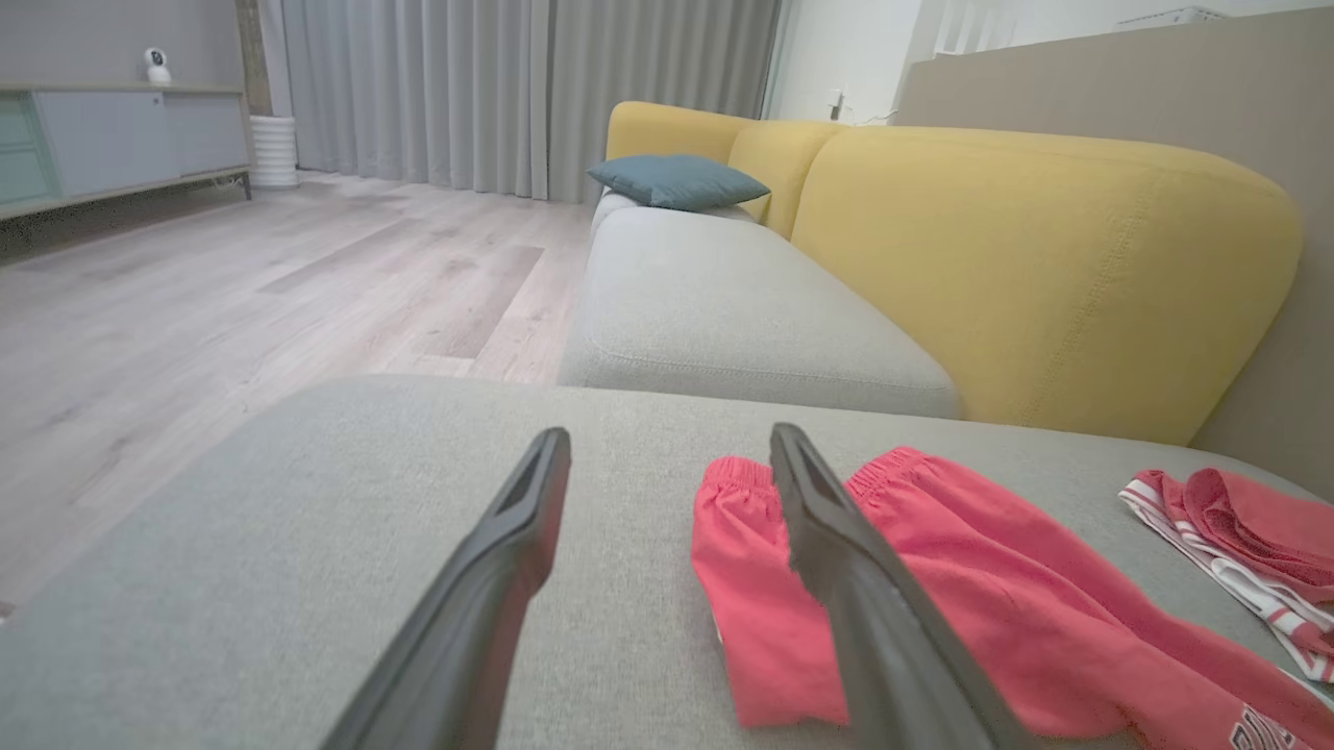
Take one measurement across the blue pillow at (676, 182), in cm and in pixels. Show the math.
Physical size ≈ 56.0 cm
Opposite edges: (599, 182), (760, 182)
Apparent size = 760 − 599 = 161 px
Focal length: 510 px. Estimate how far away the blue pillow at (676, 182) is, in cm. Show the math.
Depth = focal length × physical size / apparent size = 510 × 56.0 / 161 = 177.4 cm
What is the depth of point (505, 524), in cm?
8.0
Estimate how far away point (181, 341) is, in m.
1.159
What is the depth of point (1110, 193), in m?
0.580
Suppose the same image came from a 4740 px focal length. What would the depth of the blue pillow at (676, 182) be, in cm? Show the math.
Depth = focal length × physical size / apparent size = 4740 × 56.0 / 161 = 1648.7 cm
